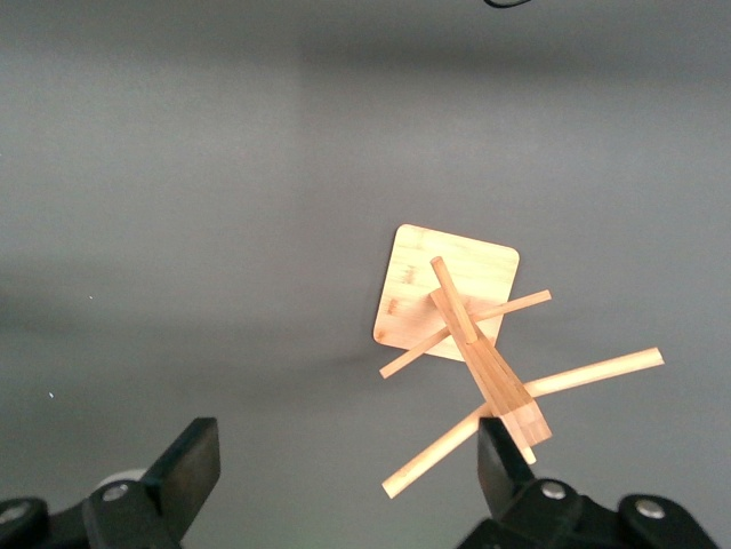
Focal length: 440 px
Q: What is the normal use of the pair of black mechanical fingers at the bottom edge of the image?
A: Gripping and holding objects
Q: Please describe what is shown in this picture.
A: A light wooden stand with a flat base and protruding rods rests on a plain grey surface, with two black gripper fingers visible at the bottom of the view.
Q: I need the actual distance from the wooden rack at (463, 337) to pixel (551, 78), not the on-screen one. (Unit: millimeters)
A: 367 mm
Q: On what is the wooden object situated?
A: On a grey surface
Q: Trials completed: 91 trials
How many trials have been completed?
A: 91 trials
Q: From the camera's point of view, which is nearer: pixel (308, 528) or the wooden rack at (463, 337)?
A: the wooden rack at (463, 337)
